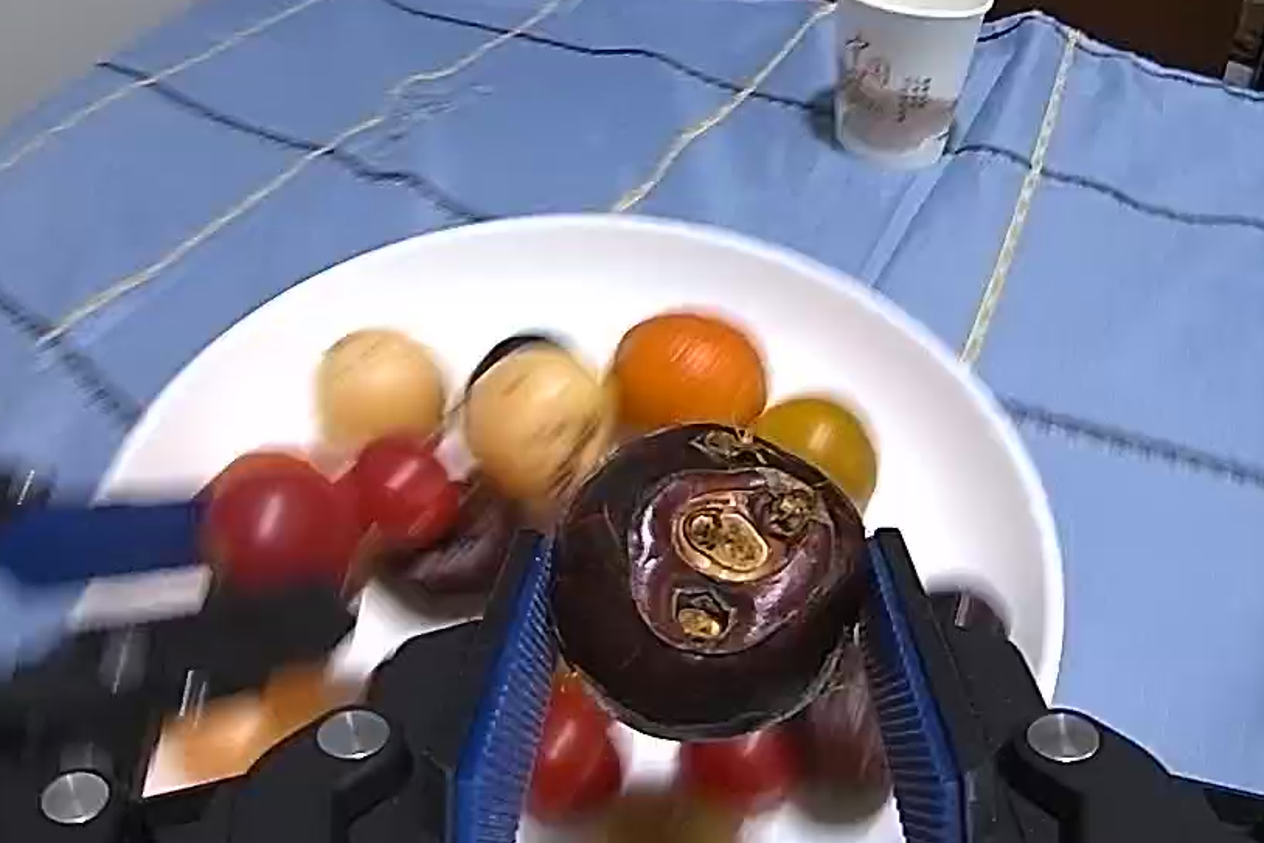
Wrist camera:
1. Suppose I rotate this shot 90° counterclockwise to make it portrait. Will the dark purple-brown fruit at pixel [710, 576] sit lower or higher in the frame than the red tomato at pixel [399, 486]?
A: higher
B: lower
A
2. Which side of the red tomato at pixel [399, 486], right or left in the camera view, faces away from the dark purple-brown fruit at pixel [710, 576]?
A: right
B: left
B
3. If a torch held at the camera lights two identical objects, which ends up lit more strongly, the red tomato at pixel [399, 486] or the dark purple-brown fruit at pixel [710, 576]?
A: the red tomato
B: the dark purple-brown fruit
B
